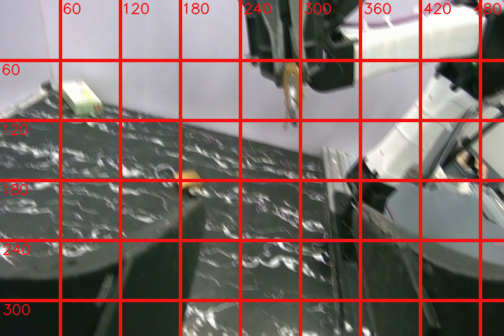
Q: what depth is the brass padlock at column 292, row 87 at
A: It's roughly 0.216m from the lens.
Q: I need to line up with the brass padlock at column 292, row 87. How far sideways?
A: Something like 0.010m to the right.
